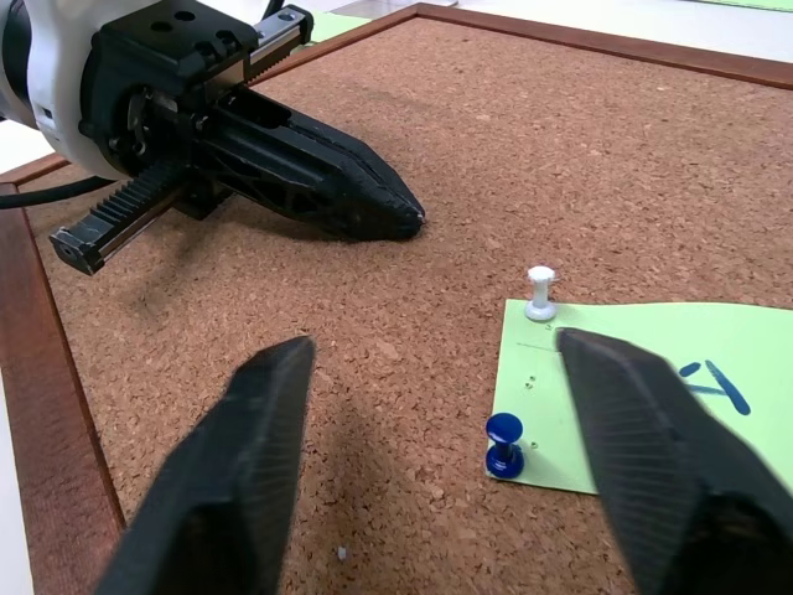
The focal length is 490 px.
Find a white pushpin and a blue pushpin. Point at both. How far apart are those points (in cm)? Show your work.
White pushpin: pixel (540, 310), depth: about 12.5 cm
Blue pushpin: pixel (504, 428), depth: about 9.8 cm
Difference across the image: about 2.8 cm
Depth difference = 12.5 - 9.8 = 2.7 cm
Total distance = sqrt(difference across the image^2 + depth difference^2) = sqrt(2.8^2 + 2.7^2) = 3.9 cm
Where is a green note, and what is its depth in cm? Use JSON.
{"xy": [745, 340], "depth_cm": 11.1}
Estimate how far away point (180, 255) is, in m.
0.172
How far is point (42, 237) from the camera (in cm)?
19.7
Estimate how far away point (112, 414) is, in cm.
12.6
